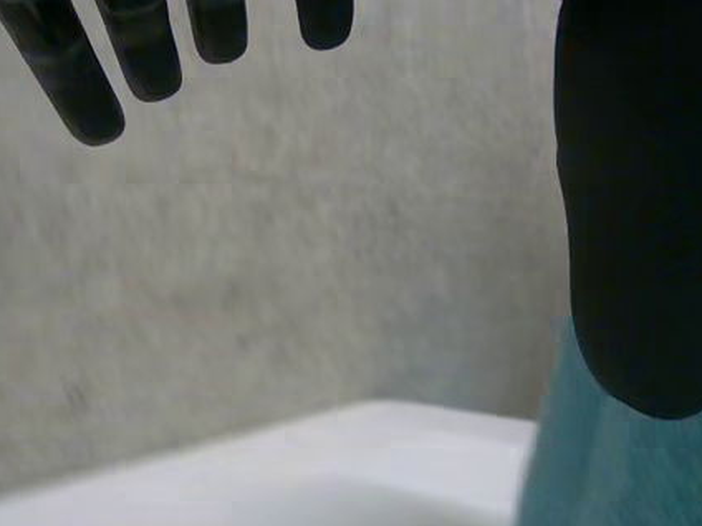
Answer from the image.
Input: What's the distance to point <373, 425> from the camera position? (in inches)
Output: 30.6
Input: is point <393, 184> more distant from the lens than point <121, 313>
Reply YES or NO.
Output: YES
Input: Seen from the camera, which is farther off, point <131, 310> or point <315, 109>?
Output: point <315, 109>
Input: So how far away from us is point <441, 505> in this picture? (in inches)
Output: 22.0
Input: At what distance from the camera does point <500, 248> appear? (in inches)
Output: 47.6
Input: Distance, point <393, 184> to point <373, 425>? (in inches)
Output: 14.3
